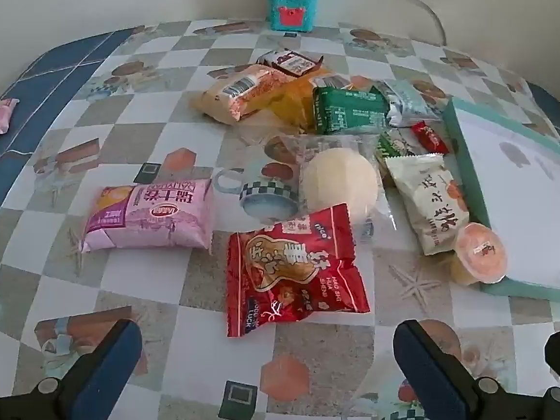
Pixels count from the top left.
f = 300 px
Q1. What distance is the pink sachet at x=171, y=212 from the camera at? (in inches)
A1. The pink sachet at x=171, y=212 is at a depth of 7.4 in.

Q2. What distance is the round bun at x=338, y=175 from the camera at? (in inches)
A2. The round bun at x=338, y=175 is at a depth of 7.7 in.

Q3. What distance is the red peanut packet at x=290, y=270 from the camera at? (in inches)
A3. The red peanut packet at x=290, y=270 is at a depth of 6.4 in.

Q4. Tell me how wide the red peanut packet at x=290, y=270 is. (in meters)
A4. For the red peanut packet at x=290, y=270, the width is 0.082 m.

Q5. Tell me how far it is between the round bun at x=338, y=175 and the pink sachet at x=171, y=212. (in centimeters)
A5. The distance from the round bun at x=338, y=175 to the pink sachet at x=171, y=212 is 11.4 cm.

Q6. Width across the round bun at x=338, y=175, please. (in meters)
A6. The real width of the round bun at x=338, y=175 is roughly 0.057 m.

